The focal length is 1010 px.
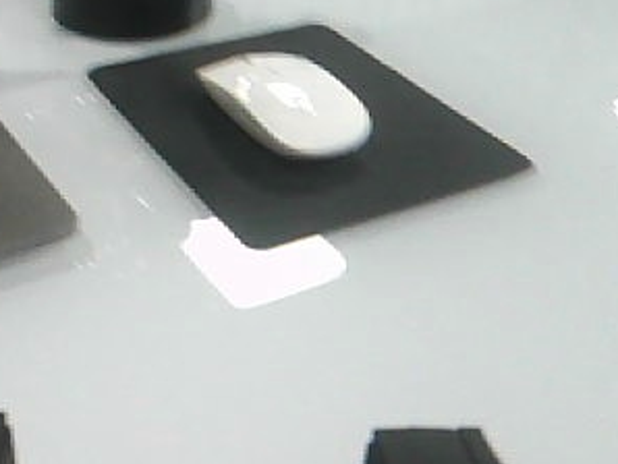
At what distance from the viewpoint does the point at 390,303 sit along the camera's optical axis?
0.44 metres

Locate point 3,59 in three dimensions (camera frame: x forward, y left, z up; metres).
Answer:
(0.613, 0.188, 0.107)

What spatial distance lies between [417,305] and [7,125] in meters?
0.25

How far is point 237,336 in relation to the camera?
41.6 cm

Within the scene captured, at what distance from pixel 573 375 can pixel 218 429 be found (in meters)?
0.14

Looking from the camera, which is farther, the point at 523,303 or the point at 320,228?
the point at 320,228

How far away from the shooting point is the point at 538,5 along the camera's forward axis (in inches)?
28.60

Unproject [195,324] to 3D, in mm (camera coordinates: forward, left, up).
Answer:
(420, 47, -38)

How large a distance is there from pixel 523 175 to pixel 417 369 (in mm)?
165

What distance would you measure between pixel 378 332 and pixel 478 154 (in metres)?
0.16

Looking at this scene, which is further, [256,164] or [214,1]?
[214,1]

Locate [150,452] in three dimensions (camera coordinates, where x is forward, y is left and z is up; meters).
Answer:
(0.360, 0.057, -0.079)

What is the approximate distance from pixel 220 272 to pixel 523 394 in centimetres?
13.8

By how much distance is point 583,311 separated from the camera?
0.45 metres

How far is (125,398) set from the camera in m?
0.38

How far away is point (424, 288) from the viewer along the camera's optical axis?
45.2cm

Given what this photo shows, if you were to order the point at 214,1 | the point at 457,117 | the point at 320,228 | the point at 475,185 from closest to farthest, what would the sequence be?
the point at 320,228
the point at 475,185
the point at 457,117
the point at 214,1

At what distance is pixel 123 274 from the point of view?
0.44 metres

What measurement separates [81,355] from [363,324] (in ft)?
0.39

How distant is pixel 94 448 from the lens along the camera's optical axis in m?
0.36

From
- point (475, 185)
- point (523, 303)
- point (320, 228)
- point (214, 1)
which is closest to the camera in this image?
point (523, 303)

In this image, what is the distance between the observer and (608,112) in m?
0.60
